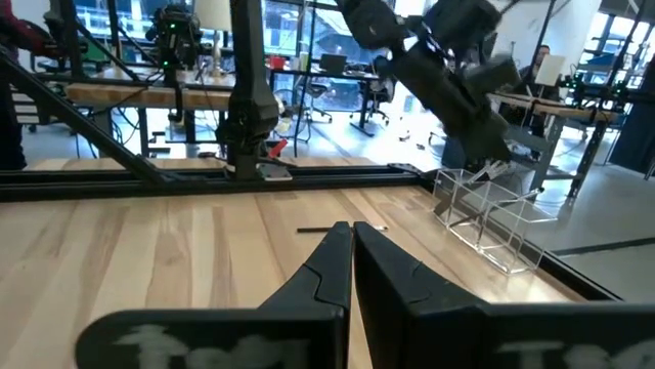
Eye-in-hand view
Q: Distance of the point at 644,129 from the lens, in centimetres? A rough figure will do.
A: 392 centimetres
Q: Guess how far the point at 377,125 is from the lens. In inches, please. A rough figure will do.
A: 193 inches
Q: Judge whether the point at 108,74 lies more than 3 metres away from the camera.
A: no
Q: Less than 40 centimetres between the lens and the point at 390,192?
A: no
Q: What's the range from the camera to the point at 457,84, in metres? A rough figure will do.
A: 0.42 metres
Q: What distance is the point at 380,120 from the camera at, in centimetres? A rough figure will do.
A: 506 centimetres
